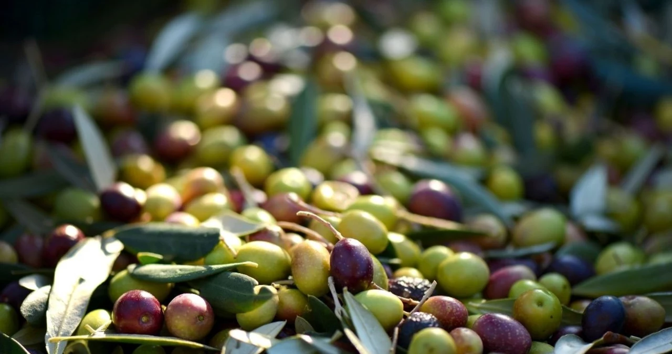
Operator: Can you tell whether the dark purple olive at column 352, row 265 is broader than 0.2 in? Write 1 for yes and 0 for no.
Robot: 1
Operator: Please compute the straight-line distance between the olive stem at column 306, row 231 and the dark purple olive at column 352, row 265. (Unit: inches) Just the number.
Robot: 1.5
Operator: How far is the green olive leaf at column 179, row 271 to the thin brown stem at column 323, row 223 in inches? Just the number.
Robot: 2.2
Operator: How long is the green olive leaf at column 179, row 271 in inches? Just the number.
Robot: 1.8
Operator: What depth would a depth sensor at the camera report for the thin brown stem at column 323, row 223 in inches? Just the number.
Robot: 14.3
